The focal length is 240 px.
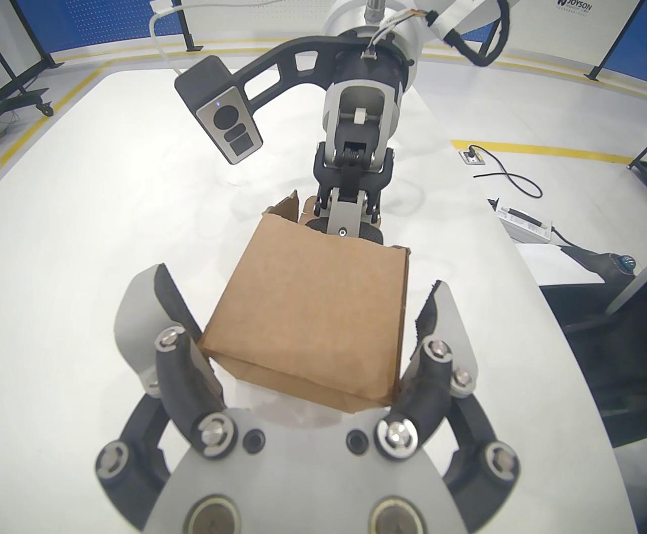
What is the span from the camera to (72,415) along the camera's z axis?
5.54 inches

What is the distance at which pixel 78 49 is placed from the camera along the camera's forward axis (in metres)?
2.07

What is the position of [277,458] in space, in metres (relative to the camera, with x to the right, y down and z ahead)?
(-0.007, 0.043, 0.054)

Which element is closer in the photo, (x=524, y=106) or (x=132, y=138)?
(x=132, y=138)

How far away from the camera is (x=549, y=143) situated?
150.6 centimetres

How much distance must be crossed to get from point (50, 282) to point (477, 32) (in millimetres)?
3713

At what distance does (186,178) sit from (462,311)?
30.9 cm

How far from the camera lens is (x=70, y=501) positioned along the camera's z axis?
0.380 ft

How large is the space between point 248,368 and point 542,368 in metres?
0.22

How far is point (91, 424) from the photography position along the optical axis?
0.14 meters

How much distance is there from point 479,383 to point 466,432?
0.415 feet

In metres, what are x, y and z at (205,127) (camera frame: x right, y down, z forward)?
(-0.068, -0.096, 0.157)

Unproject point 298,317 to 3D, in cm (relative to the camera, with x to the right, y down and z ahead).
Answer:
(-0.4, 1.9, 10.2)

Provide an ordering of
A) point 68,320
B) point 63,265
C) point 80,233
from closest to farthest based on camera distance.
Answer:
point 68,320
point 63,265
point 80,233

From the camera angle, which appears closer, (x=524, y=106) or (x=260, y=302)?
(x=260, y=302)

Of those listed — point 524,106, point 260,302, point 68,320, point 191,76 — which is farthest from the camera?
point 524,106

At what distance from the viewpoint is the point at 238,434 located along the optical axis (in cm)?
5.9

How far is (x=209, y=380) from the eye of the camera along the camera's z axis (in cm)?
8.0

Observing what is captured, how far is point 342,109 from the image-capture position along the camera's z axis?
15.0 centimetres

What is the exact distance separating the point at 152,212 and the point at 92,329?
0.12 meters

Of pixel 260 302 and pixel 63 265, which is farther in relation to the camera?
pixel 63 265

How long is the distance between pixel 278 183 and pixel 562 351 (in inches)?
12.00

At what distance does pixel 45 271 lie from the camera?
0.20 meters
